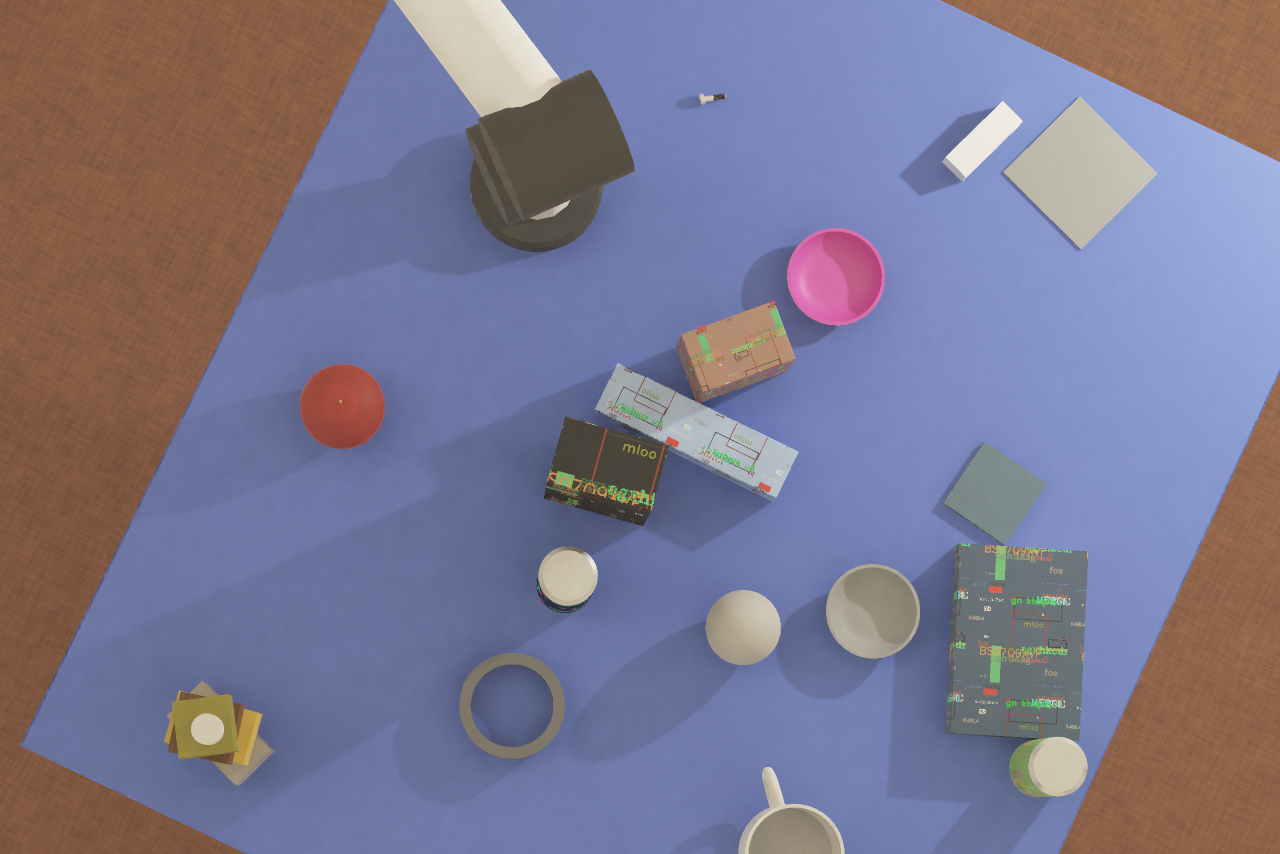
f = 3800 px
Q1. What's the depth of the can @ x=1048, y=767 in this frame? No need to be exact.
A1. roughly 3.4 meters

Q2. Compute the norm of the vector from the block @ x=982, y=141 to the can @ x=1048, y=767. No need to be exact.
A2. roughly 0.6 meters

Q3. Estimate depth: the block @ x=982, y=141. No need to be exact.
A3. roughly 3.6 meters

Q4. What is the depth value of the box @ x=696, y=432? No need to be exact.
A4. roughly 3.5 meters

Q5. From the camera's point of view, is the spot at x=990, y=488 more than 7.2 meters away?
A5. no

